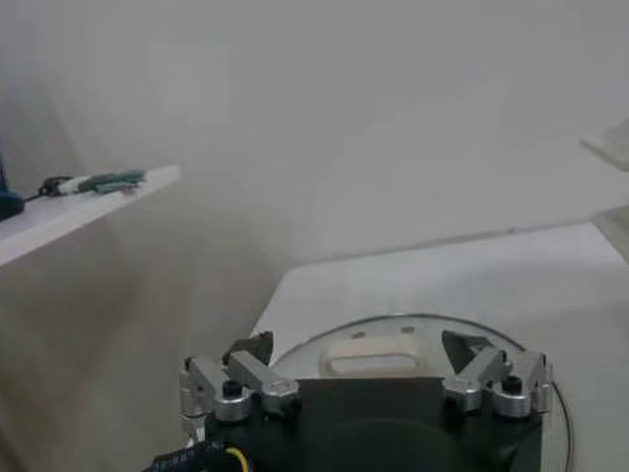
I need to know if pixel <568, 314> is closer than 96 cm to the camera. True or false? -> true
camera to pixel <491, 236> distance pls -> 62.8 cm
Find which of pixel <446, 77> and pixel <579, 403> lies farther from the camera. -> pixel <446, 77>
